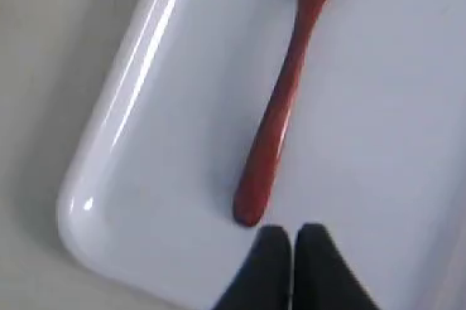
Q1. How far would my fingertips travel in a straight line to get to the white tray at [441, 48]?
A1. 21.2 cm

